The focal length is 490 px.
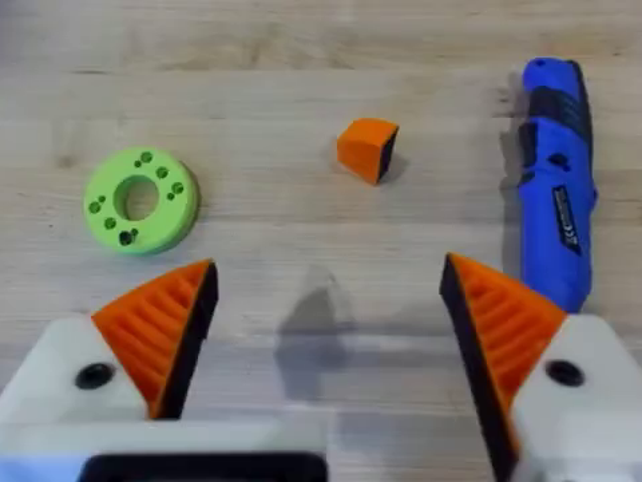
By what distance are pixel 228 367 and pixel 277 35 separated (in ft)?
0.950

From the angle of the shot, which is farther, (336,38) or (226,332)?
(336,38)

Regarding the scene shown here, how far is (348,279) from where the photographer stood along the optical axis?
39.6 centimetres

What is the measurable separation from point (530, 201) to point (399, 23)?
0.196m

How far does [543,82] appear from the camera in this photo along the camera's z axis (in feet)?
1.253

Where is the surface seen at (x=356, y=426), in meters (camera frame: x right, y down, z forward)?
(0.027, 0.142, 0.377)

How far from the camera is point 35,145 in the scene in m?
0.427

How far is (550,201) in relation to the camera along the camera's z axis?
1.172 ft

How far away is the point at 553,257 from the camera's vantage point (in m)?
0.350

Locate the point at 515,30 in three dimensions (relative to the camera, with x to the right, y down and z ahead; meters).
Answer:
(0.170, -0.185, 0.425)

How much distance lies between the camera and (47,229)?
41.3 cm

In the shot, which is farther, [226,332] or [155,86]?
[155,86]

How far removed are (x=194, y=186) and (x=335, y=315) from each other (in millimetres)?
157

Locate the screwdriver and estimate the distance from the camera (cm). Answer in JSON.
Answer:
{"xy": [555, 181], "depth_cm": 36.0}

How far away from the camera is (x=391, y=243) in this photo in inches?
15.72

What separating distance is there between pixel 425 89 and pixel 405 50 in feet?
0.132

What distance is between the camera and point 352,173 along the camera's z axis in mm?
411
